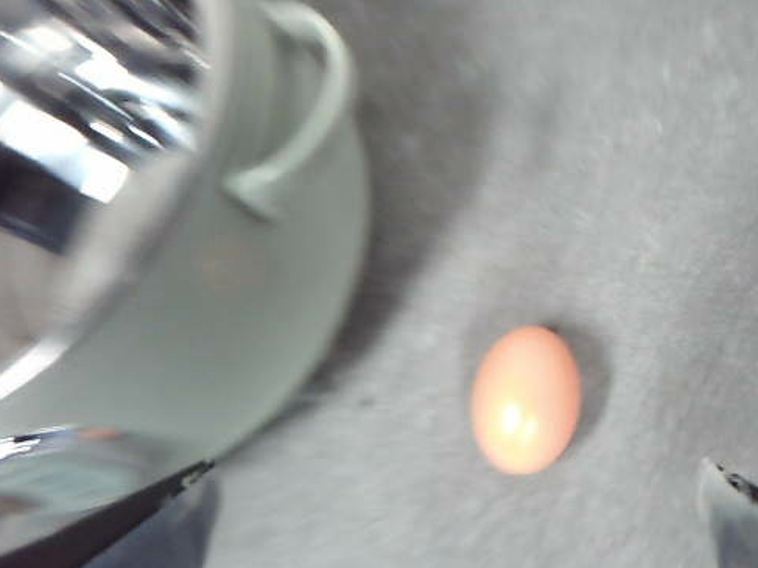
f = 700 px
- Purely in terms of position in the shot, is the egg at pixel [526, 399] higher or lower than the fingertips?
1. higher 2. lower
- 1
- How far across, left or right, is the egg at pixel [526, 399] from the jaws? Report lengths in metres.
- Right: 0.020 metres
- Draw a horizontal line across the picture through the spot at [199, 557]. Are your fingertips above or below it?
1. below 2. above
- 2
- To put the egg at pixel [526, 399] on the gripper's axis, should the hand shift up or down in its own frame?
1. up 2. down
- 2
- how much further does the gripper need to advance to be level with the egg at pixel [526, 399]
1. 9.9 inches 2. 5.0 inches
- 2
